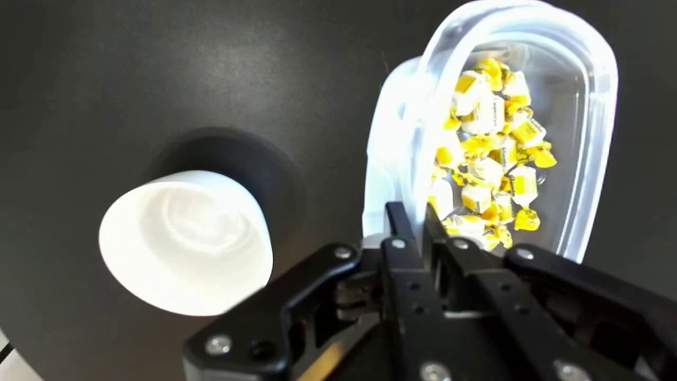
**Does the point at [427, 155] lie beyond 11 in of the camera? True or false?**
False.

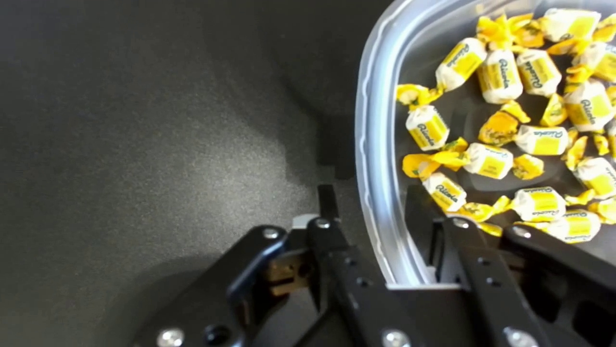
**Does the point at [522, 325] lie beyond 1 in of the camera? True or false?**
True.

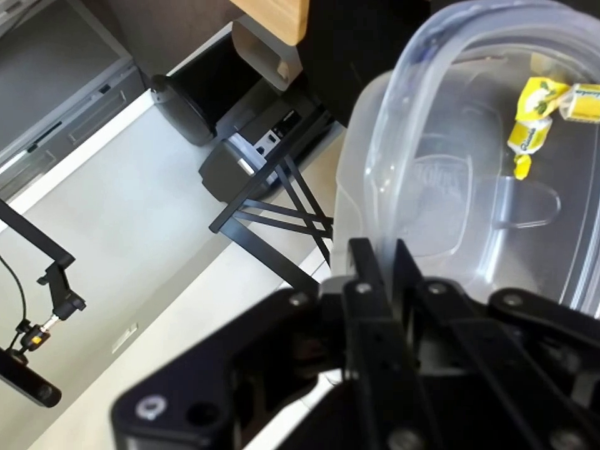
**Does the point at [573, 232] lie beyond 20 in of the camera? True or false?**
False.

